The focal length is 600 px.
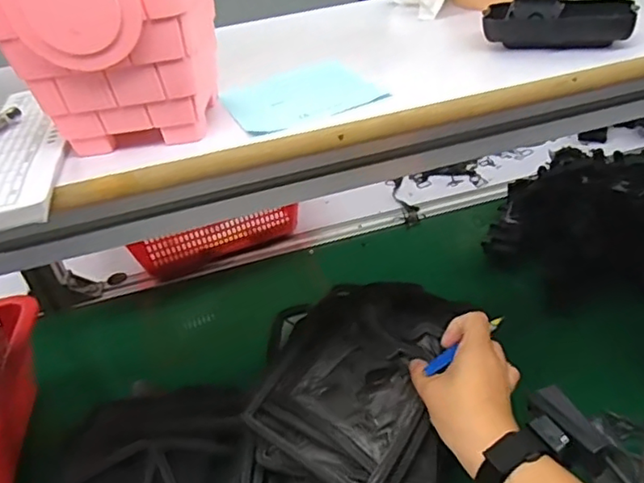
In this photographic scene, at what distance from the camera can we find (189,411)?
0.644 metres

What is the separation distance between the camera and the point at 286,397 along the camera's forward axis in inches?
23.74

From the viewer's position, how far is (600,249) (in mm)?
718

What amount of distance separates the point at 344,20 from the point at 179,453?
0.466 m

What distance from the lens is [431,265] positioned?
90.1 cm

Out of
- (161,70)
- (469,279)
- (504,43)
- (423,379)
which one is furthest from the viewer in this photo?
(469,279)

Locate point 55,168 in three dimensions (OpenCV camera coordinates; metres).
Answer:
(-0.160, -0.046, 0.377)

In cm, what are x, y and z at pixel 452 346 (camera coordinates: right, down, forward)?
(11.7, 9.2, 52.5)

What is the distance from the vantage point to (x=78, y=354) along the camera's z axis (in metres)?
0.922

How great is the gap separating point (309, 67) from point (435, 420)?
1.011ft

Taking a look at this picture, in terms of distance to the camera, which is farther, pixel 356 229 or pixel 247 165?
pixel 356 229

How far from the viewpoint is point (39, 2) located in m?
0.321

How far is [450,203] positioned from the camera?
936mm

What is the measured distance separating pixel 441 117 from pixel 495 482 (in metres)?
0.271

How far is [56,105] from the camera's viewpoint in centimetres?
37.1

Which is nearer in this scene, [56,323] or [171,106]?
[171,106]

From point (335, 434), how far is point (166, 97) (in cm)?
35.3

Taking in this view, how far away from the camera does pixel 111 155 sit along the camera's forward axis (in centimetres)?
39.7

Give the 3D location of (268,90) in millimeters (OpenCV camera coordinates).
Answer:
(-40, -116, 455)

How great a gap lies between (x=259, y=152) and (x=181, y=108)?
0.055 metres

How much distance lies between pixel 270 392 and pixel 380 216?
41.6 cm

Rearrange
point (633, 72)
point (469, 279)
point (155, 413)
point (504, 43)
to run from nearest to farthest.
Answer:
1. point (633, 72)
2. point (504, 43)
3. point (155, 413)
4. point (469, 279)

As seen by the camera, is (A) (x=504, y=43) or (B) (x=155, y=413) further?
(B) (x=155, y=413)
